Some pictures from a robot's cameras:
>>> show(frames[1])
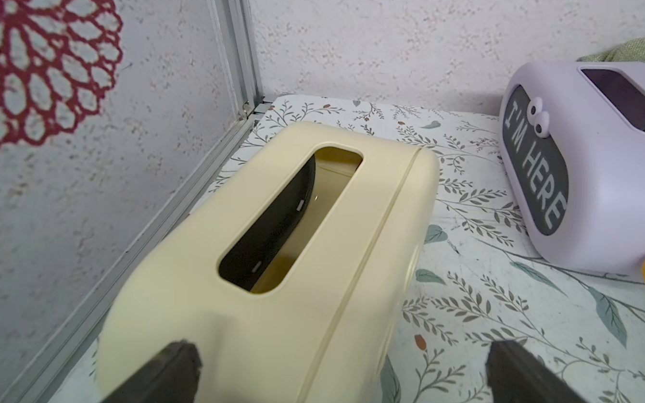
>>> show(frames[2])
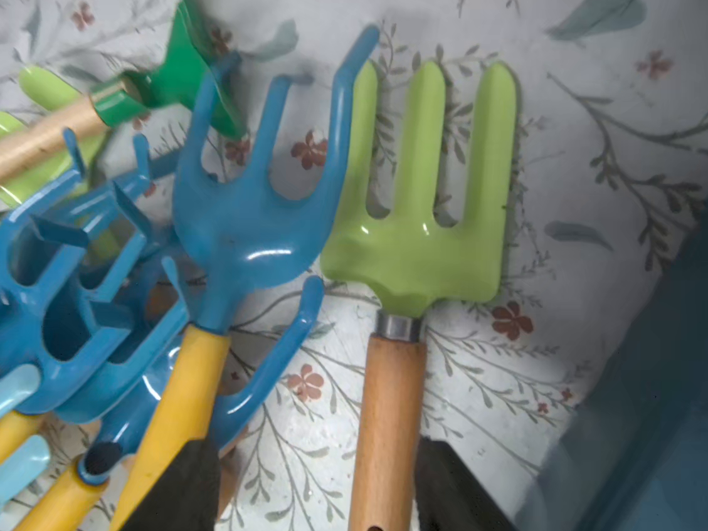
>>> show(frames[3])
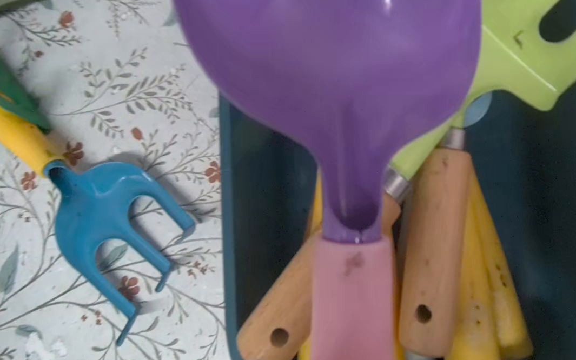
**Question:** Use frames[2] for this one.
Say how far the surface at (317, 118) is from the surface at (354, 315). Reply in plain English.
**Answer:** ~8.3 cm

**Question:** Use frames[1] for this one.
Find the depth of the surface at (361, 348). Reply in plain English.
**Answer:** I'd say 11.5 cm.

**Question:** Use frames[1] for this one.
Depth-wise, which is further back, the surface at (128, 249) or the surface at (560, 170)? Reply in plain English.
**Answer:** The surface at (128, 249), I'd say.

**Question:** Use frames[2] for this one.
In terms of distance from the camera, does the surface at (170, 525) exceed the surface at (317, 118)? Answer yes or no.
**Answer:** No.

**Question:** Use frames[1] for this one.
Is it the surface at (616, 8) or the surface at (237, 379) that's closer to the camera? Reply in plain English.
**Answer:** Closer: the surface at (237, 379)

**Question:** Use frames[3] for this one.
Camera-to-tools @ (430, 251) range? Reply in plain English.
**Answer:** The camera is 14.0 cm from the tools @ (430, 251).

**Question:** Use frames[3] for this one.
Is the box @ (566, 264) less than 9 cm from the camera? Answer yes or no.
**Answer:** No.

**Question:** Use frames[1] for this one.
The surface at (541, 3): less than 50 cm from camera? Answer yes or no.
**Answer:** Yes.

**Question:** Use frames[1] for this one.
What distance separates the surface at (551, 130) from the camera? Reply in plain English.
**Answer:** That's 22.0 cm.

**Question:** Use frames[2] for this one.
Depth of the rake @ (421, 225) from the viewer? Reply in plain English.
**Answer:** Close to 16.9 cm.

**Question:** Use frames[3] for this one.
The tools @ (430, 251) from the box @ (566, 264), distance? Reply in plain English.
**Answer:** Somewhere around 8.3 cm.

